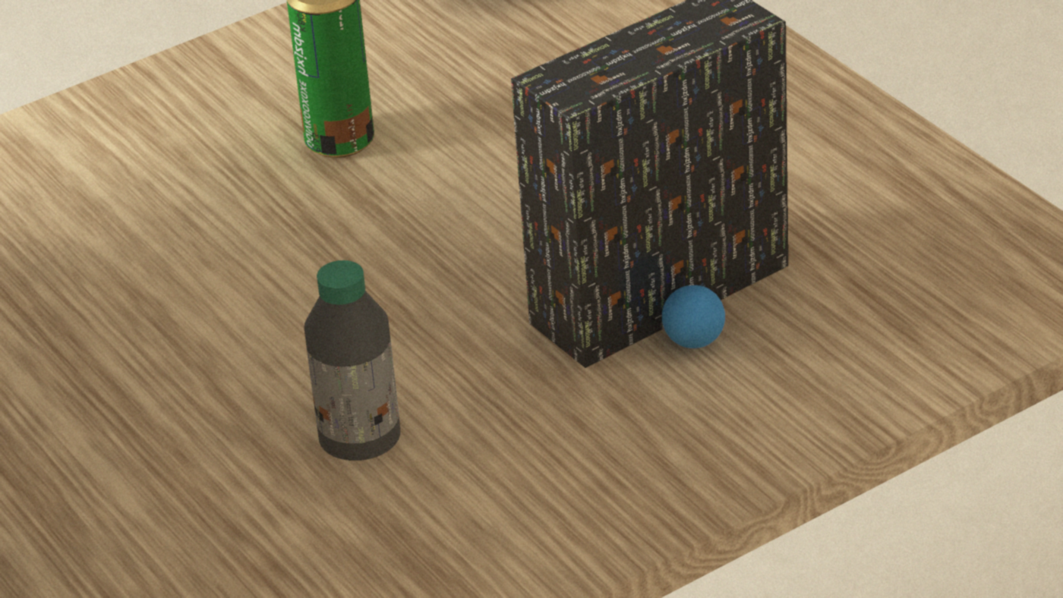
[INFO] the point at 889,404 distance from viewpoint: 2.01 m.
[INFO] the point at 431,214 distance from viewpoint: 2.21 m.
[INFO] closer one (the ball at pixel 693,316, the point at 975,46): The ball at pixel 693,316.
